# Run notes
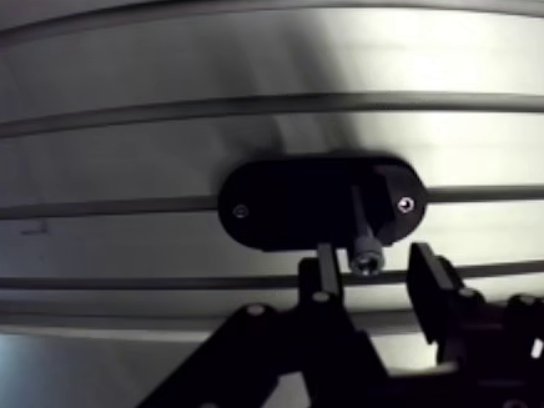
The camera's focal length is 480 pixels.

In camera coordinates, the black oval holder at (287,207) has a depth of 231 mm.
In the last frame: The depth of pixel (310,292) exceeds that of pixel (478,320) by 26 mm.
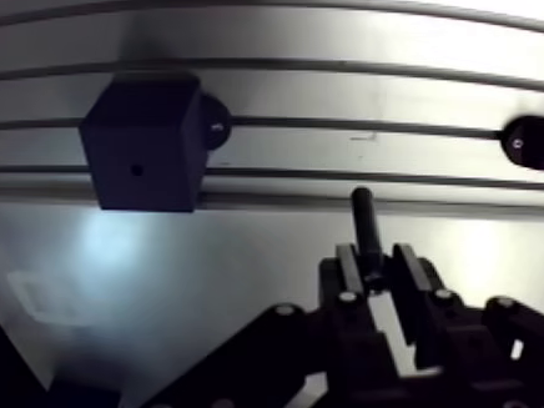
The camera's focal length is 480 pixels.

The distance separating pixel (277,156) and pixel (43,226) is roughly 251 mm.
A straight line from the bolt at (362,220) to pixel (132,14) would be 239 mm long.
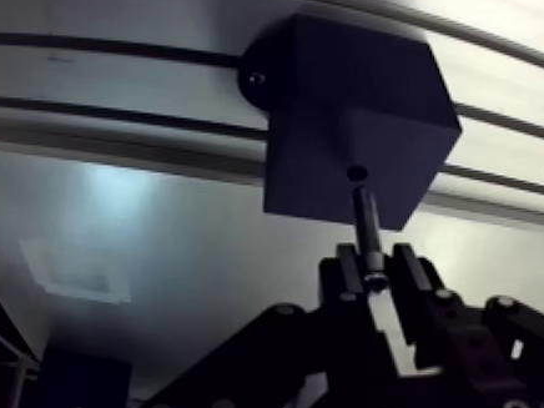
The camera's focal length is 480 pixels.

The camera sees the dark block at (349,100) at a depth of 189 mm.
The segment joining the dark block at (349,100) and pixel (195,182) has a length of 147 mm.
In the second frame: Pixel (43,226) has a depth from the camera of 448 mm.
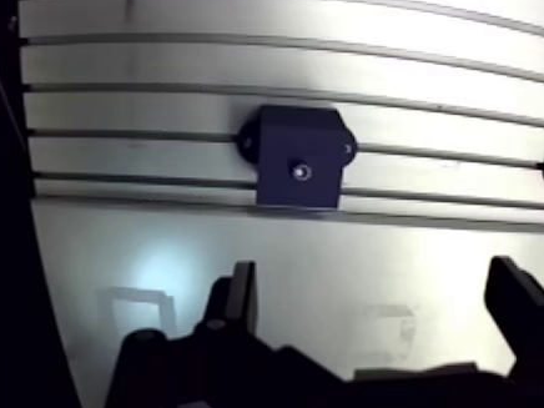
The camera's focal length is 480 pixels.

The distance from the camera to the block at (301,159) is 410 mm.
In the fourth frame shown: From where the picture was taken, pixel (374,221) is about 505 mm away.
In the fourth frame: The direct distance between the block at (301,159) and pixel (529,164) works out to 277 mm.
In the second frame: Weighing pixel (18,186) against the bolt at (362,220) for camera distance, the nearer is the bolt at (362,220).
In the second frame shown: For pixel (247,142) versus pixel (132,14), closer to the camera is pixel (132,14).
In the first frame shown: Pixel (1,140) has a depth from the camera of 233 mm.
